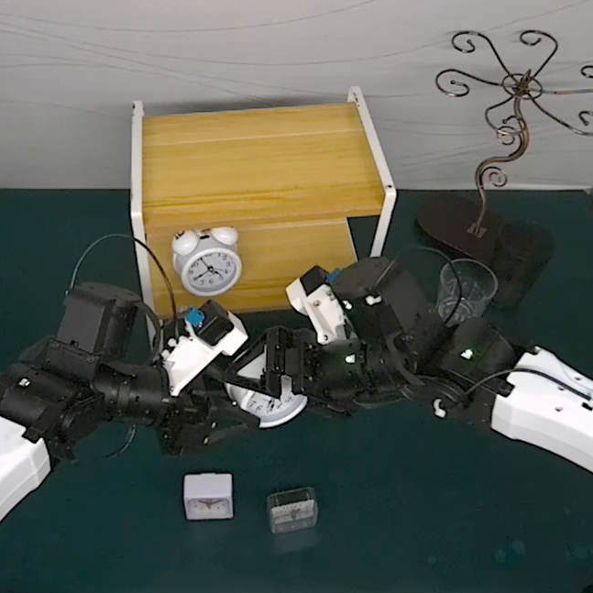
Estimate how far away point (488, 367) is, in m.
0.534
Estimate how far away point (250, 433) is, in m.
0.685
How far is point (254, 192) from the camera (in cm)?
78.2
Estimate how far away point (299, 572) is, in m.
0.825
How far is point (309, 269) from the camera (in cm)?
72.0
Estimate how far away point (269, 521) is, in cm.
84.0
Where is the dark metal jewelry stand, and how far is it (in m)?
(516, 254), 1.006 m
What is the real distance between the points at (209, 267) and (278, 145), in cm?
17.7
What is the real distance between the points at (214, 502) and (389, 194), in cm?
43.9
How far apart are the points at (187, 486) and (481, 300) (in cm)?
52.6
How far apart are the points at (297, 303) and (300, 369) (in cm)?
9.8
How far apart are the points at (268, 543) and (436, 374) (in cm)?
42.5
